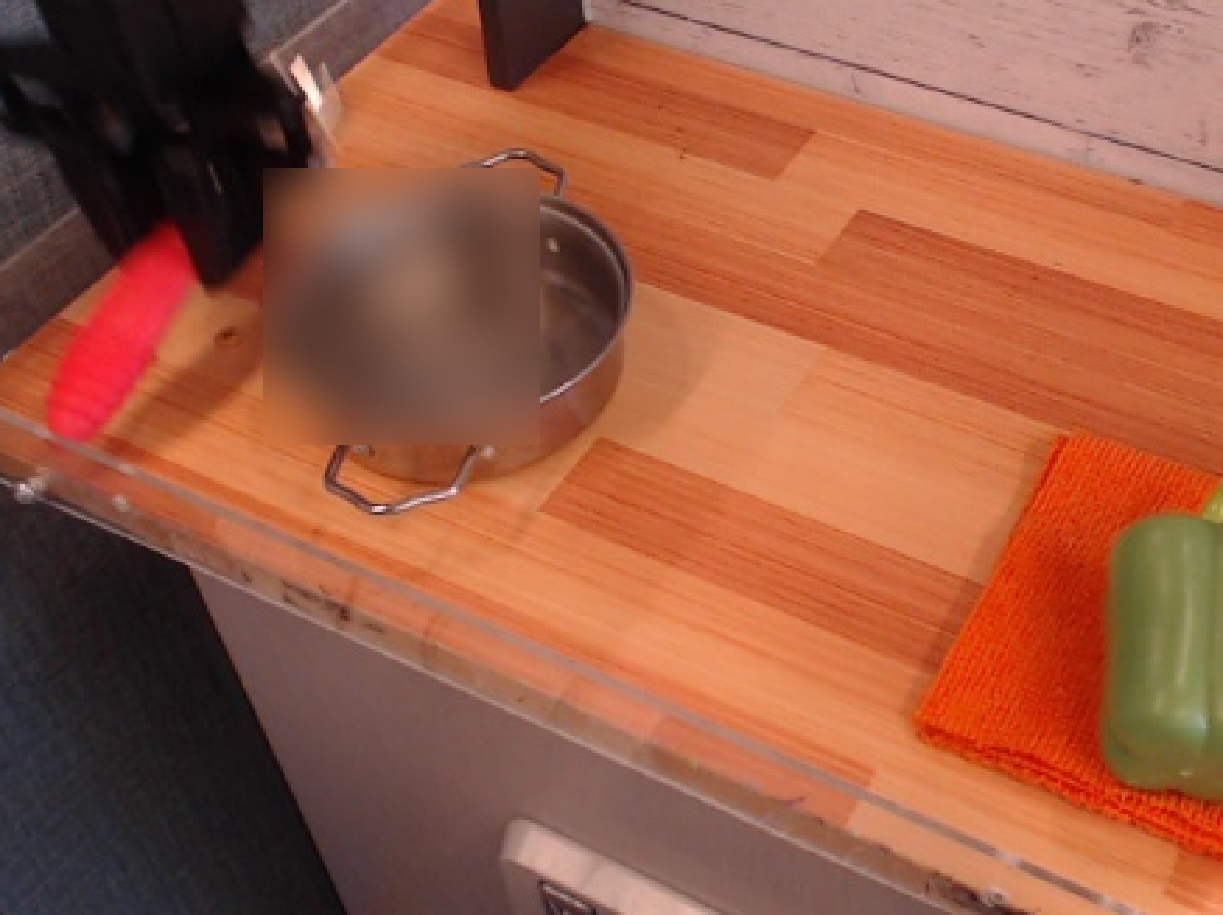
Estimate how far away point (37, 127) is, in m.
0.454
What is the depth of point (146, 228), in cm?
48.5
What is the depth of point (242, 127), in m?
0.456
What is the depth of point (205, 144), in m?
0.445
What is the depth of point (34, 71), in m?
0.445
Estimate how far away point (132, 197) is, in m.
0.477
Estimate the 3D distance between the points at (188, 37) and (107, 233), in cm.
6.6
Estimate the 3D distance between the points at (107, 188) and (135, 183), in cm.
1.2
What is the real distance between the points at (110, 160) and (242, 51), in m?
0.051
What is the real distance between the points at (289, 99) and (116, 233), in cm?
7.9
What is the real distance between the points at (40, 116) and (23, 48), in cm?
1.9
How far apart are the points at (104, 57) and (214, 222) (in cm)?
5.0
